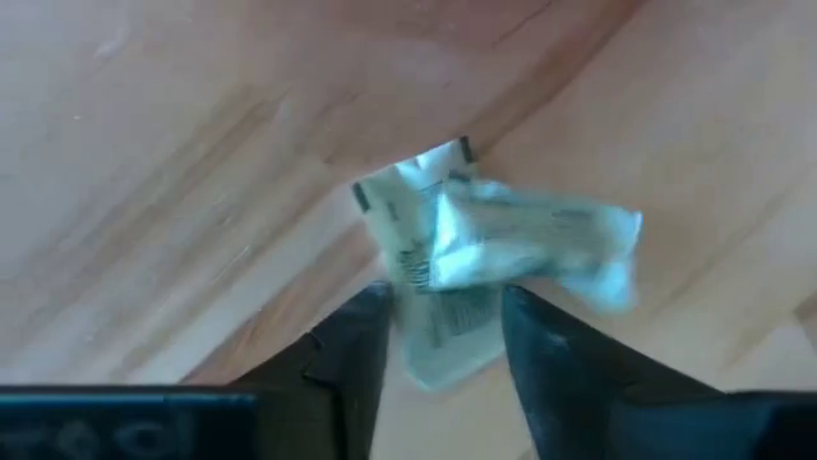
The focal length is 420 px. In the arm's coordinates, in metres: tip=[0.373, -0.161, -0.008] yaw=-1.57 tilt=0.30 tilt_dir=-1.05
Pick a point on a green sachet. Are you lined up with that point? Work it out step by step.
Green sachet: pixel (439, 339)
Spot straight below the gripper: (449, 306)
Error right in the image ≈ -0.006 m
Error up in the image ≈ -0.004 m
Image right, in the arm's axes = (cos(yaw), sin(yaw)) = (cos(-1.57), sin(-1.57)) = (0.001, -1.000)
Image up, in the arm's axes = (-sin(yaw), cos(yaw)) = (1.000, 0.001)
Move = error right × image right + error up × image up = -0.006 × (0.001, -1.000) + (-0.004) × (1.000, 0.001) = (-0.004, 0.006) m
New position = tip + move = (0.373, -0.161) + (-0.004, 0.006) = (0.369, -0.155) m
Distance to move = √((-0.004)² + 0.006²) = 0.007 m
Lined up (within 0.02 m)? 0.007 < 0.02, so yes
